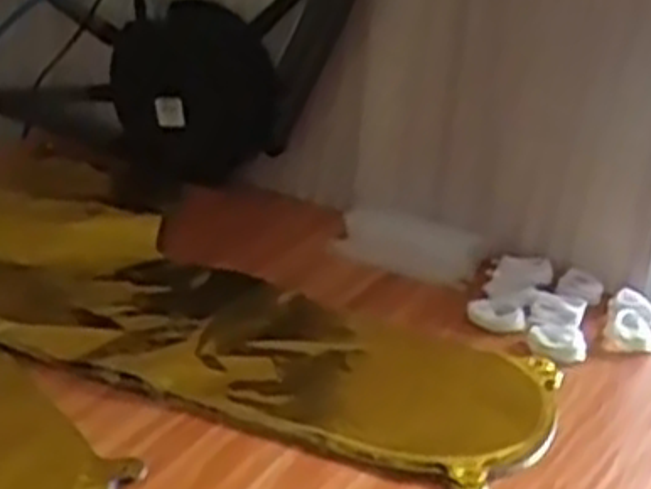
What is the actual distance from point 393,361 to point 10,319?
190 millimetres

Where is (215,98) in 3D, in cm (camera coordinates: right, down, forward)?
(-6.9, -9.2, 76.6)

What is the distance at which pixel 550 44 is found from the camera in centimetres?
77.8

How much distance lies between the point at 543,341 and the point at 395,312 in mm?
82

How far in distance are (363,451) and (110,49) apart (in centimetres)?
37.6

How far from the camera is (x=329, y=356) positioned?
1.963 ft

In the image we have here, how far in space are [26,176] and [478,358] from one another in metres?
0.36

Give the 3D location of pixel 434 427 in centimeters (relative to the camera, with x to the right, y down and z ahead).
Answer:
(5.4, 9.1, 59.5)

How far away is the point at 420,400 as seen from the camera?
598 mm

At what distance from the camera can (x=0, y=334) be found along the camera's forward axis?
592 mm

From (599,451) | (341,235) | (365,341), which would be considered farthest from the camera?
(341,235)

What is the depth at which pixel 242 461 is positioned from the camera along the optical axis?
0.53m

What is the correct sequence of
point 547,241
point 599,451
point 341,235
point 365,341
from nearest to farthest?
1. point 599,451
2. point 365,341
3. point 341,235
4. point 547,241

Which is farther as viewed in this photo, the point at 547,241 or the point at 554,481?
the point at 547,241

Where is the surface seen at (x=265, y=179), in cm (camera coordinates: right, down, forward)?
(-3.8, -4.1, 77.3)

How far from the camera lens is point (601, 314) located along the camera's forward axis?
658 millimetres

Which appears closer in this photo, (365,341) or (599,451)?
(599,451)

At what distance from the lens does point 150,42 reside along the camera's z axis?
77.8 centimetres

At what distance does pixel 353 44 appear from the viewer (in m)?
0.74

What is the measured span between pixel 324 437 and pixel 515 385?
0.12 metres

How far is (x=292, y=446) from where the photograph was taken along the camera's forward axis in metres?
0.54

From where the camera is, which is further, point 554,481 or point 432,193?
point 432,193

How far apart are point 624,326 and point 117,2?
0.39m
